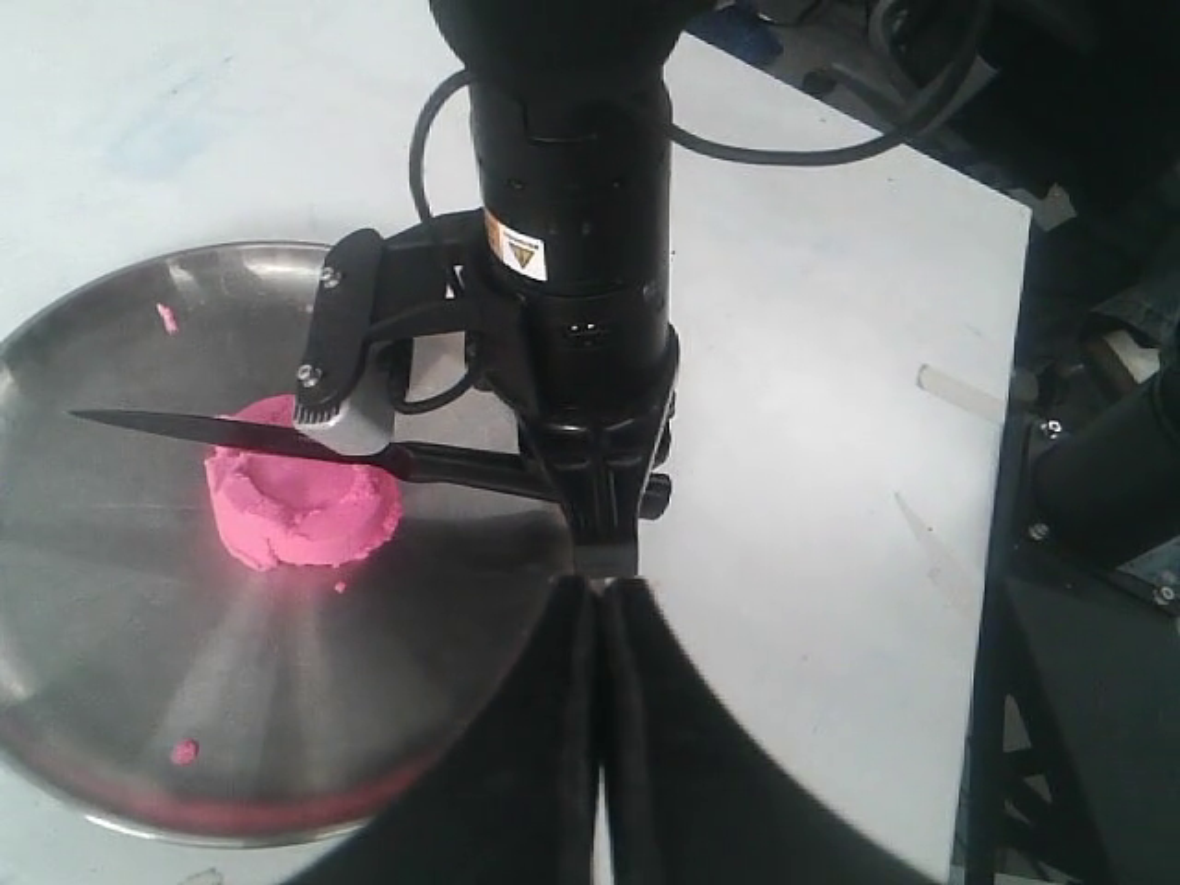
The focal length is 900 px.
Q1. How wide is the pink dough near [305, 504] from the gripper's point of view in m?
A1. 0.040

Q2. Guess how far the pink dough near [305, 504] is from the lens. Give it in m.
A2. 0.347

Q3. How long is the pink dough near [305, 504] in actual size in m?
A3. 0.070

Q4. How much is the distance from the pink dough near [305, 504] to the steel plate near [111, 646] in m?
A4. 0.081

